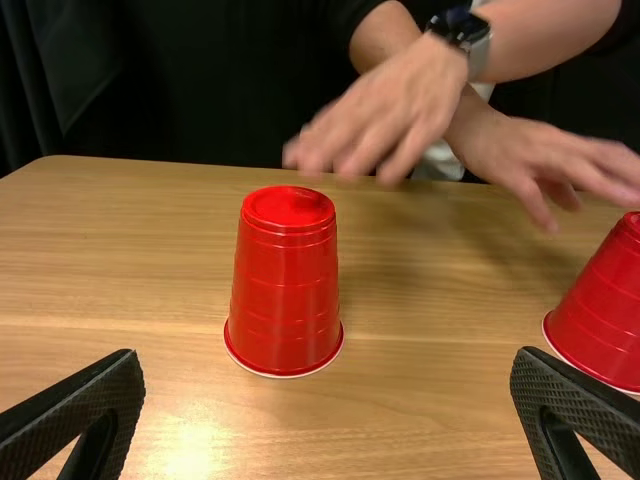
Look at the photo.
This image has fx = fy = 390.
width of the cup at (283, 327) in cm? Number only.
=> 7.1
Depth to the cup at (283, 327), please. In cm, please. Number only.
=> 26.1
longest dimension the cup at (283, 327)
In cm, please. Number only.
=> 13.4
